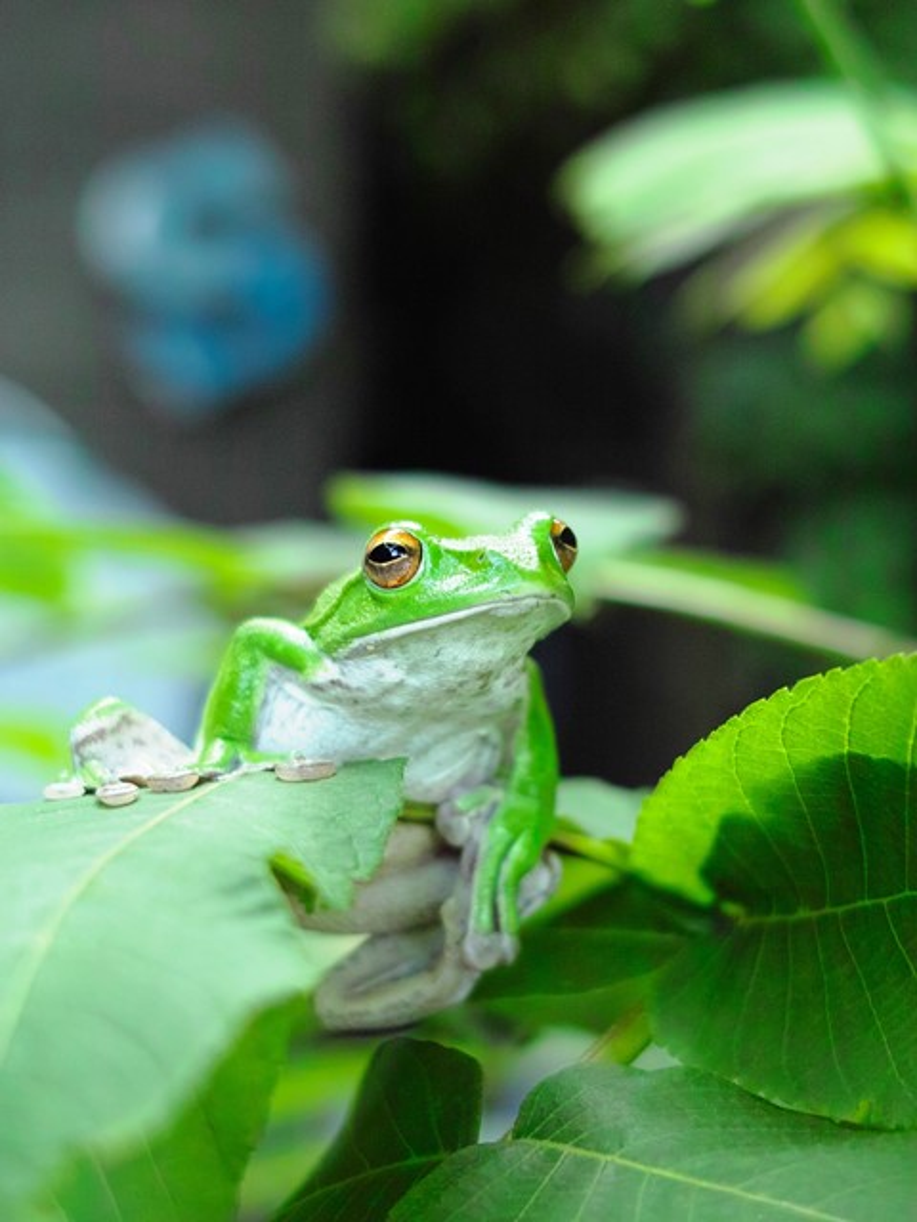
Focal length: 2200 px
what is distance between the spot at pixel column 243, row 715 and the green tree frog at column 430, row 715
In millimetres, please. around 21mm
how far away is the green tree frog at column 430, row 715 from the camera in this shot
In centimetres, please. around 23.9cm
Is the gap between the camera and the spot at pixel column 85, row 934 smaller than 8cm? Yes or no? no
